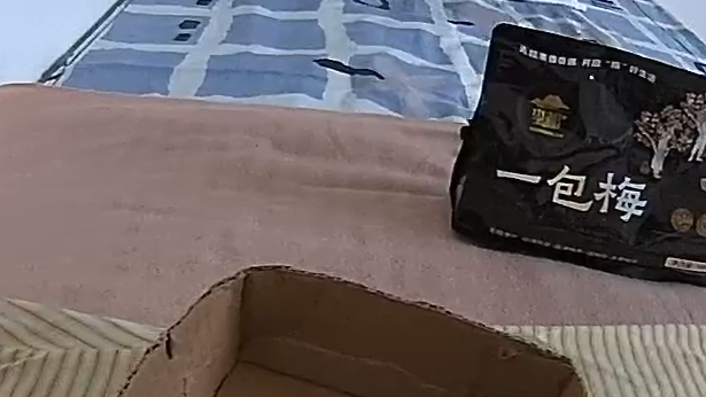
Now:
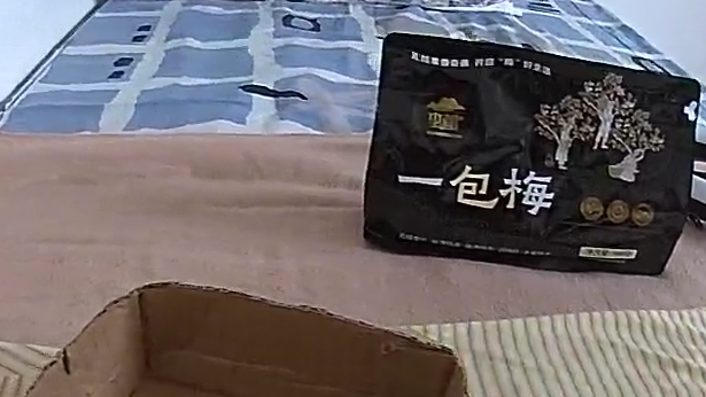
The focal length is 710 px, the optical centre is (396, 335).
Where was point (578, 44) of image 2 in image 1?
[641, 44]
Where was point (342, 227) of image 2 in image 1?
[430, 217]
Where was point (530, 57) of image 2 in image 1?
[636, 62]
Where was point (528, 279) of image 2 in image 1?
[615, 285]
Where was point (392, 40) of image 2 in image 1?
[500, 31]
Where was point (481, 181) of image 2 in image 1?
[577, 183]
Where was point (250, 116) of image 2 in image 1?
[327, 92]
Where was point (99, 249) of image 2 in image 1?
[178, 219]
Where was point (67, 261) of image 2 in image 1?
[144, 229]
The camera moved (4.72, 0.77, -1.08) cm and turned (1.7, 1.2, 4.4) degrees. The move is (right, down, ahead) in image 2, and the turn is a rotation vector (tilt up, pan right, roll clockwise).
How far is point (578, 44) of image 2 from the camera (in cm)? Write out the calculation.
Match in image 1: (641, 44)
Lens distortion: too large to triangulate
Estimated depth ≈ 112.2 cm
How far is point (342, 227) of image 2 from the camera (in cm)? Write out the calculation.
Match in image 1: (430, 217)
Lens distortion: small
Corrected for the turn = (430, 217) rotated by (-1.7, -1.2, -4.4) degrees = (407, 237)
Shift in x = 407 - 342 = 65 px
Pixels from centre = 407 - 396 = 11 px
Depth = (focal length × move right - pixels from centre × move ahead) / shift = (710 × 4.72 - 11 × (-1.08)) / 65 = (3351.2 - (-11.88)) / 65 = 3363.08 / 65 = 51.7 cm
